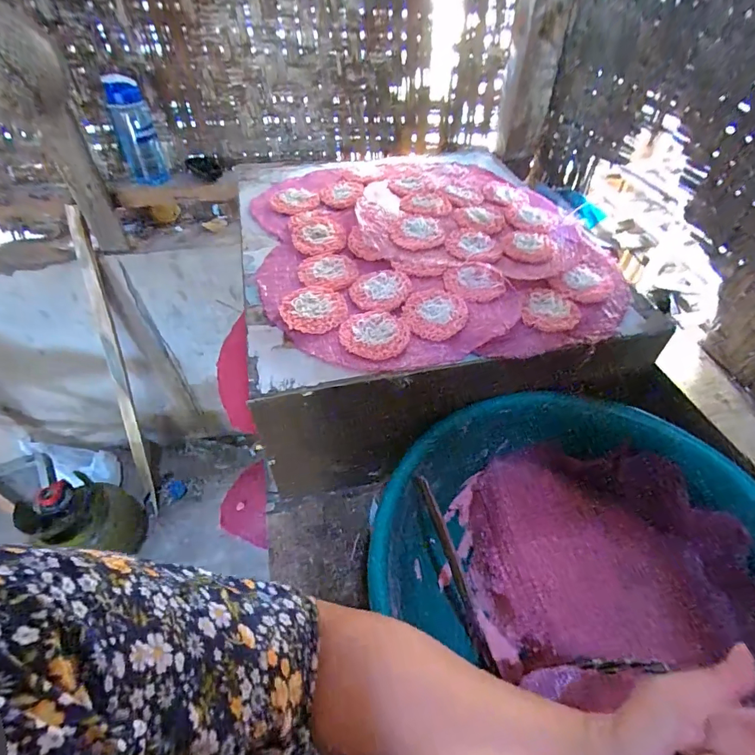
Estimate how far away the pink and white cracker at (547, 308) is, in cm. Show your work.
Opposite edges: (521, 311), (580, 310)
True span ≈ 7.4 cm
Apparent span = √((580 − 521)² + (311 − 310)²) = 59 px
Focal length ≈ 420 px
Distance from the camera = focal length × true span ÷ apparent span = 420 × 7.4 ÷ 59 = 52.7 cm
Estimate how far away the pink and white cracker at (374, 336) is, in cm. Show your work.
Opposite edges: (338, 335), (411, 335)
True span ≈ 8.6 cm
Apparent span = 411 − 338 = 73 px
Distance from the camera = focal length × true span ÷ apparent span = 420 × 8.6 ÷ 73 = 49.5 cm
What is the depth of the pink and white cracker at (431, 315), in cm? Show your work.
Opposite edges: (401, 315), (468, 315)
True span ≈ 8.2 cm
Apparent span = 468 − 401 = 67 px
Distance from the camera = focal length × true span ÷ apparent span = 420 × 8.2 ÷ 67 = 51.4 cm
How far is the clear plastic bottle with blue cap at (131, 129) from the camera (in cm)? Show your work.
Opposite edges: (114, 73), (155, 185)
True span ≈ 26.2 cm
Apparent span = √((155 − 114)² + (185 − 73)²) = 119 px
Distance from the camera = focal length × true span ÷ apparent span = 420 × 26.2 ÷ 119 = 92.5 cm
